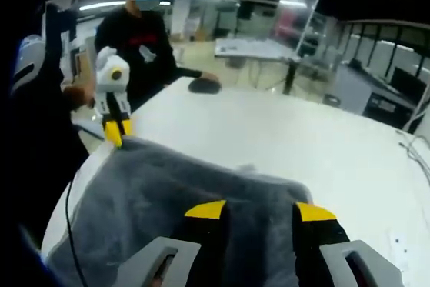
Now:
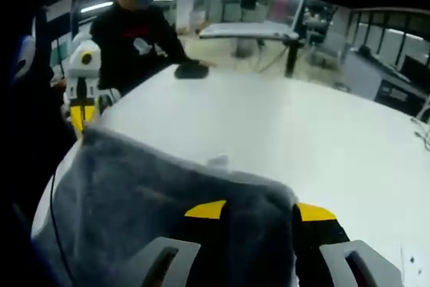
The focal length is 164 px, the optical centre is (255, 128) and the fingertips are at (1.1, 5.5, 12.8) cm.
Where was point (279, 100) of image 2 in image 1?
[284, 117]
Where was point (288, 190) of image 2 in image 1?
[305, 188]
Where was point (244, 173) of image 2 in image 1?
[268, 176]
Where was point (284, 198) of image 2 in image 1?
[301, 192]
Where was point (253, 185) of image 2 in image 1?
[278, 183]
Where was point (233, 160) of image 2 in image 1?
[257, 166]
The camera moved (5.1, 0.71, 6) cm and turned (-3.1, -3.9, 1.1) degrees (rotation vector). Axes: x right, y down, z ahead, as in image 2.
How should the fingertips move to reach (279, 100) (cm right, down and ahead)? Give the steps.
Same point in image 1: (284, 117)
Lens distortion: small
Without the rotation = (284, 117) rotated by (3.1, 3.9, -1.1) degrees = (296, 107)
Disparity in x = 296 - 279 = 17 px
Pixels from centre = 296 - 255 = 41 px
Depth = (focal length × move right - pixels from centre × move ahead) / disparity = (164 × 5.1 - 41 × 6) / 17 = (836.4 - 246) / 17 = 590.4 / 17 = 34.7 cm
Right of the camera ≈ 5.2 cm
Down from the camera ≈ -6.1 cm
Offset = (right, down, depth) - fingertips = (5.2, -6.1, 34.7) - (1.1, 5.5, 12.8) = (4.1, -11.6, 21.9) cm
Would closing now pinch that exact spot? no
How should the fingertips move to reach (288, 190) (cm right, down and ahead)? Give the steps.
Same point in image 1: (305, 188)
Lens distortion: too large to triangulate
Depth ≈ 16.2 cm
Right of the camera ≈ 3.5 cm
Down from the camera ≈ 6.6 cm
Offset = (right, down, depth) - fingertips = (3.5, 6.6, 16.2) - (1.1, 5.5, 12.8) = (2.4, 1.1, 3.4) cm
Would closing now pinch that exact spot? no
